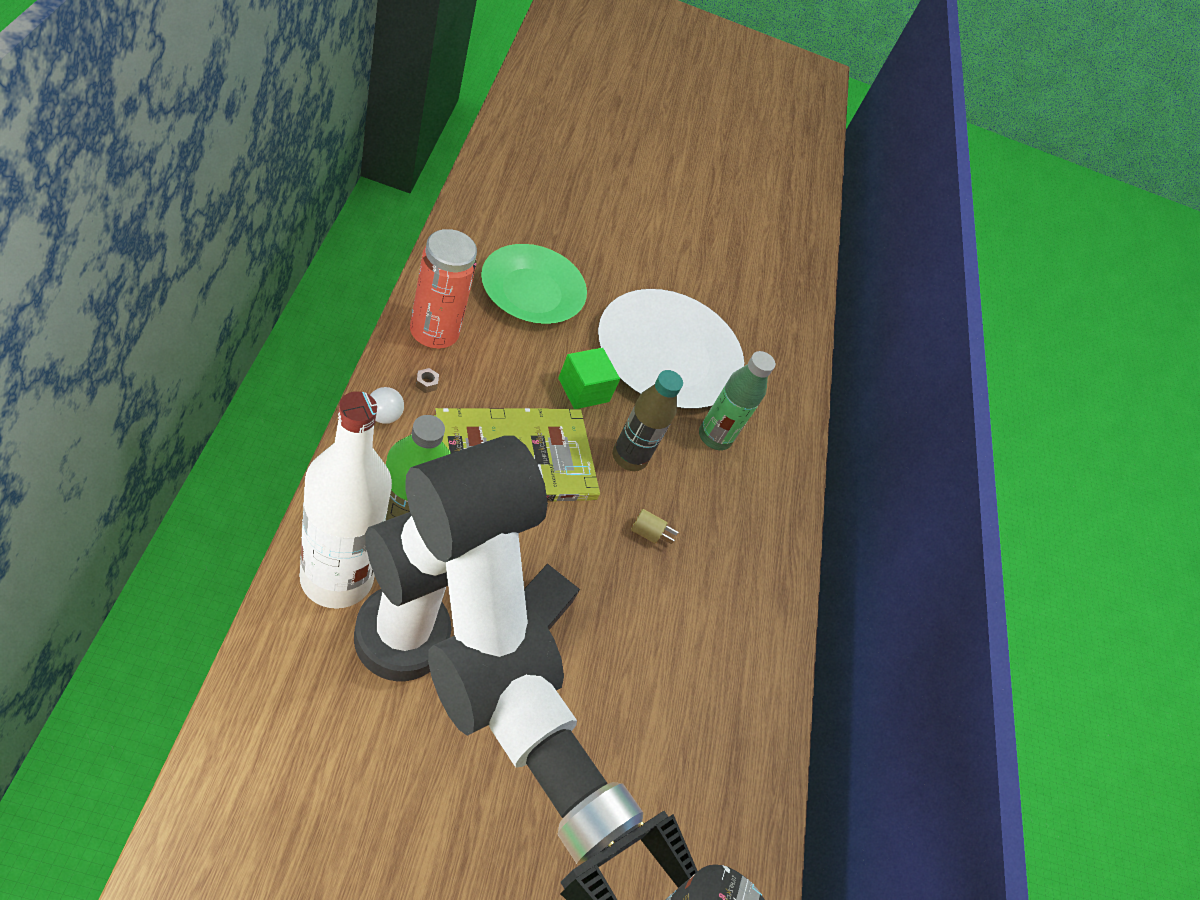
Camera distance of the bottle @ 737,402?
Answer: 3.9 ft
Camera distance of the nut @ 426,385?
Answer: 3.8 ft
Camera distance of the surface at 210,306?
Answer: 5.3 ft
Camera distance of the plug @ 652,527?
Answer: 3.7 ft
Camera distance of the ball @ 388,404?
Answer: 3.6 ft
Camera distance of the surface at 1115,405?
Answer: 8.9 ft
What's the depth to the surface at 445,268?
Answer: 3.6 ft
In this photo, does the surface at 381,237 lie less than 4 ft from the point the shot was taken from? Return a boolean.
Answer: false
